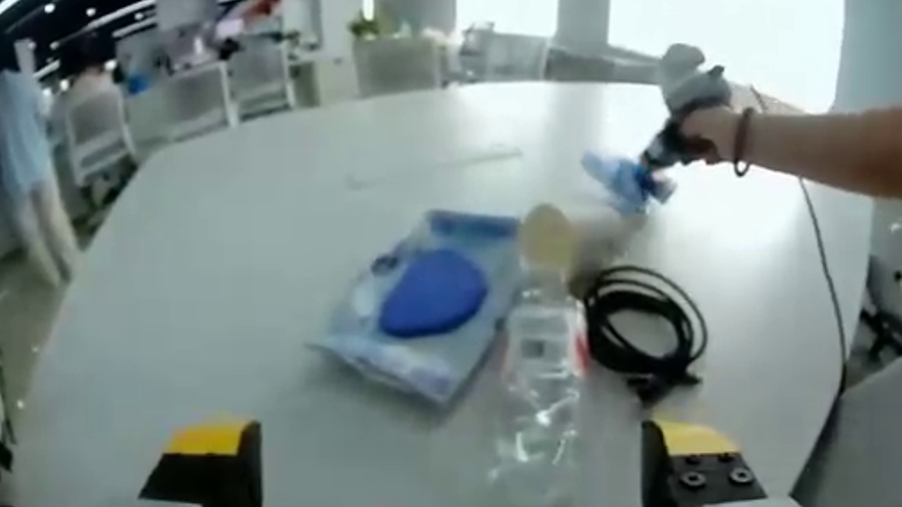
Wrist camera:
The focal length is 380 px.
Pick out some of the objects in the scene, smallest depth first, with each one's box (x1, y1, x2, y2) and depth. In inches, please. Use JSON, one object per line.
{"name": "blue plastic package", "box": [311, 210, 521, 406], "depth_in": 9.5}
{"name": "black coiled cable", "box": [584, 266, 708, 406], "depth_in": 12.8}
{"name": "blue plastic package", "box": [582, 151, 676, 216], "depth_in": 16.2}
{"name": "white office chair", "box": [156, 61, 237, 142], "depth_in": 69.0}
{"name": "white office chair", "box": [354, 38, 442, 97], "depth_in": 70.6}
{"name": "white office chair", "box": [230, 40, 296, 119], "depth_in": 92.5}
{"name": "white office chair", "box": [483, 32, 550, 81], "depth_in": 97.1}
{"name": "green potted plant", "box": [349, 13, 381, 40], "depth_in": 118.2}

